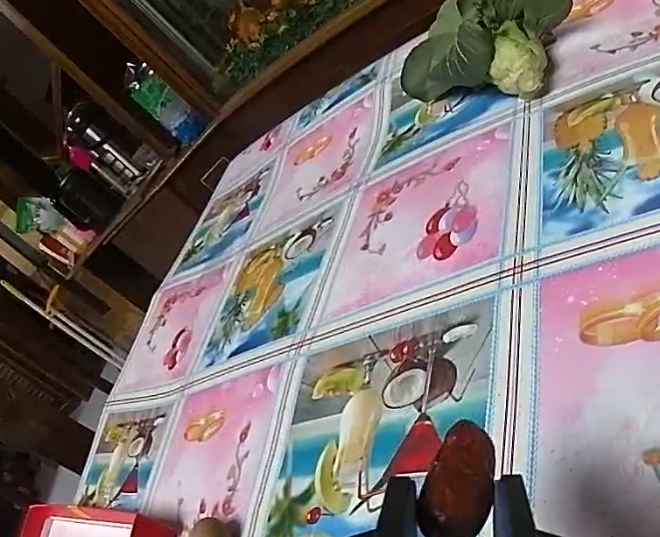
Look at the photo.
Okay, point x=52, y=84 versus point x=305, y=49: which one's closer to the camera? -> Point x=305, y=49.
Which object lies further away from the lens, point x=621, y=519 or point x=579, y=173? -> Point x=579, y=173.
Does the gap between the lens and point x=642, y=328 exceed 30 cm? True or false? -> False.
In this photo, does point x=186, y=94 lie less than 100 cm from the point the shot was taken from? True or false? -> False.
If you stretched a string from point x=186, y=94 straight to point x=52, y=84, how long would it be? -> 81.6 cm.
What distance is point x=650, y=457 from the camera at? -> 13.6 cm.
